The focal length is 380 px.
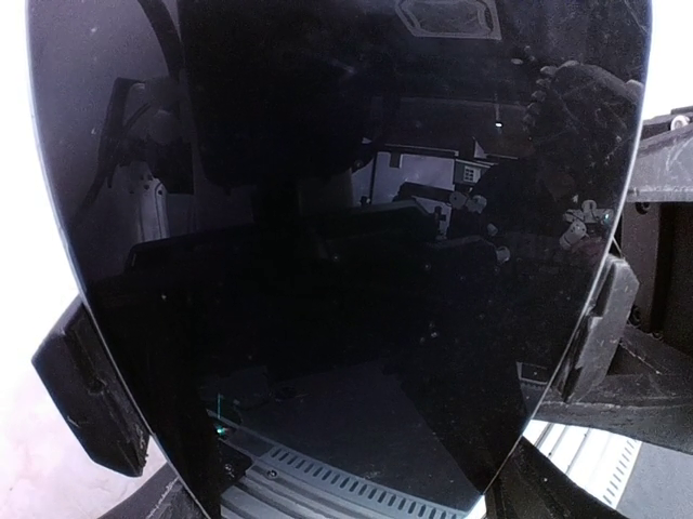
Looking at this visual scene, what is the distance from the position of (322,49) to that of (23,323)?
41.0cm

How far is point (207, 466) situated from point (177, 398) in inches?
0.87

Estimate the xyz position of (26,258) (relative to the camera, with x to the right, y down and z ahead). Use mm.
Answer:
(-365, -1, 328)

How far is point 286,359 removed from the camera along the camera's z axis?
0.06 m

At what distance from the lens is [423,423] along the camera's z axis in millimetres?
67

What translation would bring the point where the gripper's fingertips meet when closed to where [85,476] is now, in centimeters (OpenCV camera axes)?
(-21.1, 12.2, 12.6)

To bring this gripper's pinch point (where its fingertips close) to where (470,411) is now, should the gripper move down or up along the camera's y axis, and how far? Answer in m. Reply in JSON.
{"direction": "up", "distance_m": 0.022}

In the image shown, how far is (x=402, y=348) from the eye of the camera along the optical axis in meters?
0.06

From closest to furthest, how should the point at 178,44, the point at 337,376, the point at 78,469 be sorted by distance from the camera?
the point at 178,44 < the point at 337,376 < the point at 78,469

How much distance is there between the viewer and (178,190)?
0.162 ft

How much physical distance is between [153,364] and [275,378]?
21 millimetres

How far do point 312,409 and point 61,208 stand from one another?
0.177ft

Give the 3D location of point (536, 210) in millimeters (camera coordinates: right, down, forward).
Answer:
(28, -7, 51)

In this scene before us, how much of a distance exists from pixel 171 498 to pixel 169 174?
0.218 ft

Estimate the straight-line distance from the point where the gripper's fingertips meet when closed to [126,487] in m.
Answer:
0.25

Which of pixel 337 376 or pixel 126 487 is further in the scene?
pixel 126 487

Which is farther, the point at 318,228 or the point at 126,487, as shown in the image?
the point at 126,487

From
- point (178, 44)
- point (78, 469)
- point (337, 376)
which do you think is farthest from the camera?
point (78, 469)

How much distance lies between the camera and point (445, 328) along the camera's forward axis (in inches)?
2.32

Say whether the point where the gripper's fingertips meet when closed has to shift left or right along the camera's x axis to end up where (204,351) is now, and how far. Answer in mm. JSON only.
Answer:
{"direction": "left", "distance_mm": 25}

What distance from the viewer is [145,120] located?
4.5 cm

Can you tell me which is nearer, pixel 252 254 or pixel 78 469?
pixel 252 254

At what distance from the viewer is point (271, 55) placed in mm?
43

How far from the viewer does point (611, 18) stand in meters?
0.04

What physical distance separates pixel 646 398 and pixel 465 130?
8.9 cm

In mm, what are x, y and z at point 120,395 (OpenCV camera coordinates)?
(-45, 27, 64)

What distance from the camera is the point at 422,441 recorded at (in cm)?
7.0
